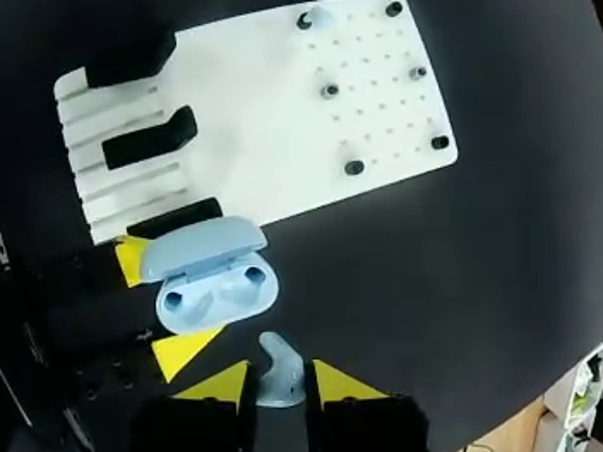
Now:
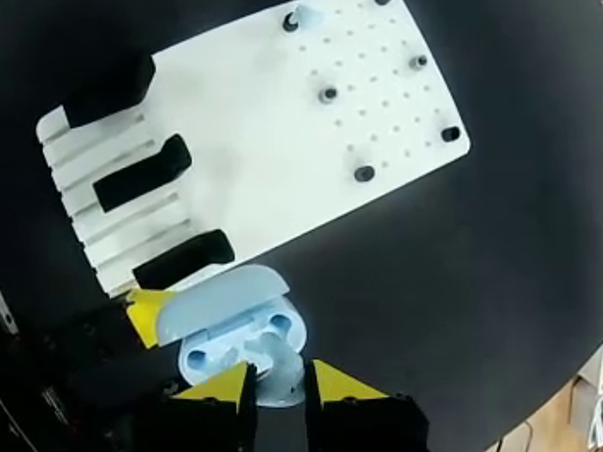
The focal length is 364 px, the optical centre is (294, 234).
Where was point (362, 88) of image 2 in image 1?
[362, 89]
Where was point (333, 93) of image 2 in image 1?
[334, 90]
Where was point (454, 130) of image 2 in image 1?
[444, 140]
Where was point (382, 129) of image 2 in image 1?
[376, 129]
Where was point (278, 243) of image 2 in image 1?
[266, 222]
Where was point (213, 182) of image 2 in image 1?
[213, 157]
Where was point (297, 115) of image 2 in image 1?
[298, 106]
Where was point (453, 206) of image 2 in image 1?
[435, 210]
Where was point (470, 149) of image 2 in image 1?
[457, 160]
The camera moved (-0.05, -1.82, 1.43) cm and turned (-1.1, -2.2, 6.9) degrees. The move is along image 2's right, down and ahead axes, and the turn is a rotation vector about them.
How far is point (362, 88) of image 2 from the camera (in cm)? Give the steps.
Same point in image 1: (362, 89)
Lens distortion: too large to triangulate
Depth by eye ≈ 24.1 cm
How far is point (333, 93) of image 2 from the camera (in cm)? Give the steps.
Same point in image 1: (334, 90)
Lens distortion: too large to triangulate
Depth by eye ≈ 23.0 cm
